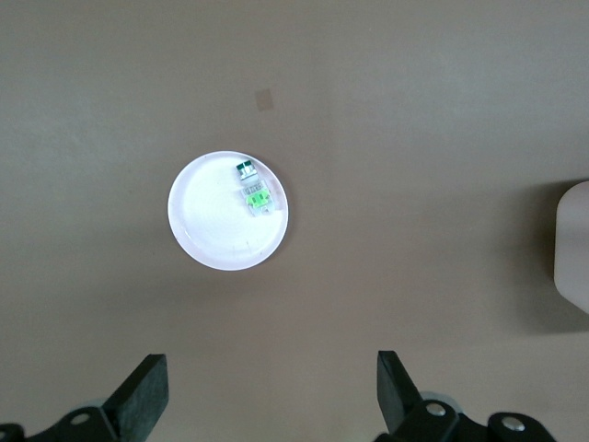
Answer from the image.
Find the distance between point (151, 343) and the camera. (Unit: cm)

61.1 centimetres.

At what distance from the camera does point (99, 383) appear, in cm?

62.7 centimetres.

Which of point (403, 402) and point (197, 141) is the camera farther from?

Point (197, 141).

Distance from point (467, 67) to point (151, 343), in cm?

67.0 centimetres.

Which is nearer to the camera, would you say: point (467, 67) or point (75, 348)?

Point (467, 67).

